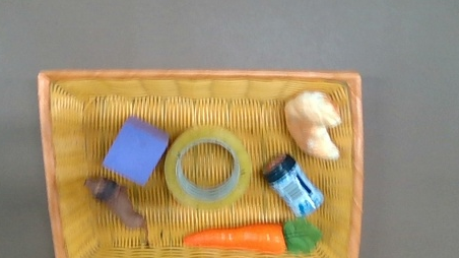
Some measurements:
Prompt: If each had a box made to fit it snugly and you swapped their boxes, which would rattle around loosely, the purple block located at (139, 145) or the yellow basket located at (85, 105)?
Response: the purple block

Prompt: To approach the purple block located at (139, 145) from the side away from the tape, do I come in from the left or right, in the camera view?
Response: left

Prompt: Explaining to a person looking back at the camera: is the purple block located at (139, 145) on their left or right relative to the carrot?
Response: right

Prompt: Rotating the picture 90 degrees counterclockwise, which would sit farther left, the tape or the purple block located at (139, 145)?
Response: the purple block

Prompt: If you scatter-plot the objects' pixel coordinates on matplotlib's default y-up axes without inverting them, which of the tape or the carrot is plotted lower?
Response: the tape

Prompt: If a short strip of tape had to go all the way around its width, which is it more likely to reach around, the tape or the yellow basket located at (85, 105)?
Response: the tape

